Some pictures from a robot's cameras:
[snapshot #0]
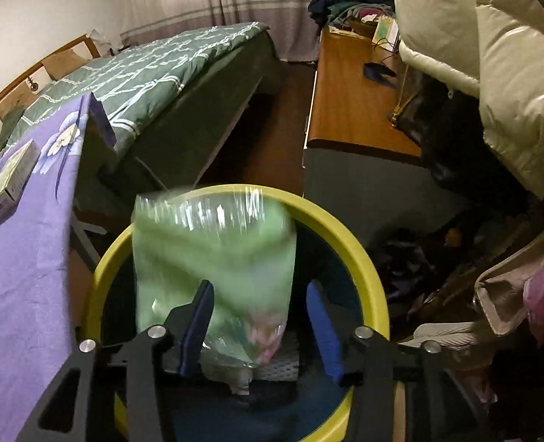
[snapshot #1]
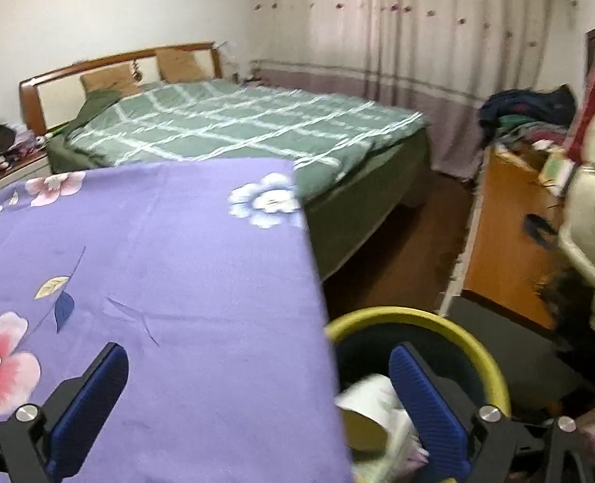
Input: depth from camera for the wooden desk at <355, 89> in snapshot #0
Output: Depth: 59.5 centimeters.
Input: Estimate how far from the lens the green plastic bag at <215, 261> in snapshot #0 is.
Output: The green plastic bag at <215, 261> in snapshot #0 sits about 17.1 centimeters away.
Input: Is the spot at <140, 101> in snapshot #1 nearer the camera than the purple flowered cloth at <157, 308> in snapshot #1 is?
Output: No
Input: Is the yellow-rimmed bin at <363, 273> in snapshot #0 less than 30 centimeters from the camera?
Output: Yes
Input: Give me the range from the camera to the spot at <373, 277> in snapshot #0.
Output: Depth: 15.4 centimeters.
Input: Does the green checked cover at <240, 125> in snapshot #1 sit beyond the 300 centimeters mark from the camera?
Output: No
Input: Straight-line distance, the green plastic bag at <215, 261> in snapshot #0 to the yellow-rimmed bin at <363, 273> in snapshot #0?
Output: It comes to 10.7 centimeters.
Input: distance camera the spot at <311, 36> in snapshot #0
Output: Maybe 195.8 centimeters.
